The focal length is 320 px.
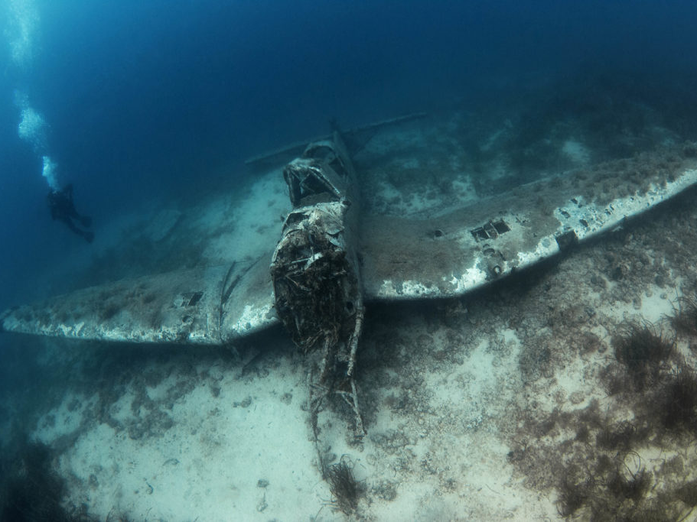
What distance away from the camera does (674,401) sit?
536 cm

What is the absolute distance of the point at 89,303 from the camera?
9.28 m

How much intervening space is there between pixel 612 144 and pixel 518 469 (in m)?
12.9

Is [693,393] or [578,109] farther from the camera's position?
[578,109]

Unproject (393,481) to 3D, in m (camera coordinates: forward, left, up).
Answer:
(5.92, -0.85, -4.05)

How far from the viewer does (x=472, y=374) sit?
21.5 ft

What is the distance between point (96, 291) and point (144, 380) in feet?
9.98

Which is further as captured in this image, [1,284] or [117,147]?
[117,147]

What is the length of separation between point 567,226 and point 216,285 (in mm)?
8339

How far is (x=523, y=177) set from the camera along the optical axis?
37.6 ft

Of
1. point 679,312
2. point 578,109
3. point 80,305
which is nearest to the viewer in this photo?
point 679,312

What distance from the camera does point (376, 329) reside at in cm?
744

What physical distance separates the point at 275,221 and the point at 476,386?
925 cm

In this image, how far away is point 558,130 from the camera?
44.0 ft

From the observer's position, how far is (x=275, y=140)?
23.1 meters

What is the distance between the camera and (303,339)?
565 centimetres

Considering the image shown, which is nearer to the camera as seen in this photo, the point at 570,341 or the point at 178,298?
the point at 570,341

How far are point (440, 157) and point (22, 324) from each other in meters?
15.0

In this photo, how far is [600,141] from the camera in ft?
40.7

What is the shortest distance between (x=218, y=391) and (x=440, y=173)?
420 inches

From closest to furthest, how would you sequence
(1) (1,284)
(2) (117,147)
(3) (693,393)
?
(3) (693,393) < (1) (1,284) < (2) (117,147)

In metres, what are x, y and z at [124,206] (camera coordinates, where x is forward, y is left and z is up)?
(21.28, 14.04, 3.43)

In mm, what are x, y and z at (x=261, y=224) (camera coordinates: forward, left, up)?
(12985, 3384, 1452)
